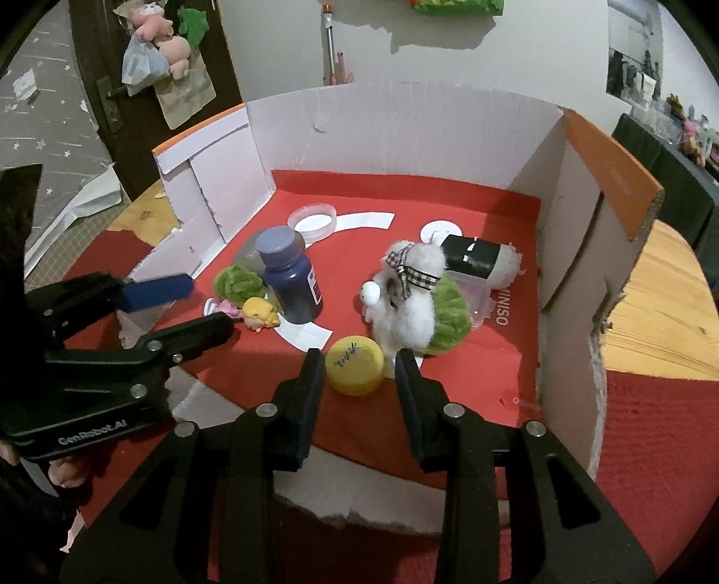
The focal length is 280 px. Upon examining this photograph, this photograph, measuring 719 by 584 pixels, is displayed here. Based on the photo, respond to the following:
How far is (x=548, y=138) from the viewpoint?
0.14 m

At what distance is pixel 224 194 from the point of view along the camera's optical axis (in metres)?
0.23

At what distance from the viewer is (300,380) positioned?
94mm

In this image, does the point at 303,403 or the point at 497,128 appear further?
the point at 497,128

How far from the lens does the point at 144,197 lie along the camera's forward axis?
1.384 ft

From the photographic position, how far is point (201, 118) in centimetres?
101.4

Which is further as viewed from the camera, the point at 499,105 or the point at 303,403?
the point at 499,105

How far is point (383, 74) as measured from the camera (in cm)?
90.8

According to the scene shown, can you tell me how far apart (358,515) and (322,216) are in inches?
8.53

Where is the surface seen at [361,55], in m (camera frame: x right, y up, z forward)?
(0.015, 0.970, 0.861)

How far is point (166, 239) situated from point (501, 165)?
266 millimetres

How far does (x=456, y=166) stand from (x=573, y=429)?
192 millimetres

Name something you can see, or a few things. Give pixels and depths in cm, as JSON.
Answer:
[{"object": "yellow cap", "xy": [355, 365], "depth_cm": 13.1}]

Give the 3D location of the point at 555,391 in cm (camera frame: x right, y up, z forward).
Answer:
(9.4, -5.0, 10.0)

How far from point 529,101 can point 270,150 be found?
234 millimetres

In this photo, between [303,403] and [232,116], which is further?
[232,116]

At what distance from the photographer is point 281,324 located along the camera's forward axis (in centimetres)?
16.8

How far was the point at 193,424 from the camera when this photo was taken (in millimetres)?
65
